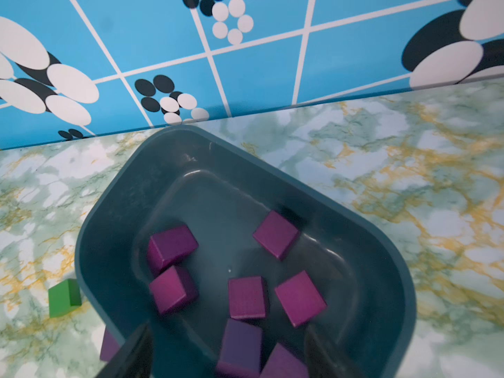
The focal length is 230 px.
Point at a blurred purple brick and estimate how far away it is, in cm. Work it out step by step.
Position in the image: (239, 350)
Edge pixels: (221, 346), (260, 354)
Apparent size = √((260 − 221)² + (354 − 346)²) = 40 px
Physical size ≈ 3.0 cm
Depth = focal length × physical size ÷ apparent size = 230 × 3.0 ÷ 40 = 17.2 cm
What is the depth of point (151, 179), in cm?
25.2
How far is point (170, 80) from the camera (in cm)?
26.9
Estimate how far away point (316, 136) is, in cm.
25.2
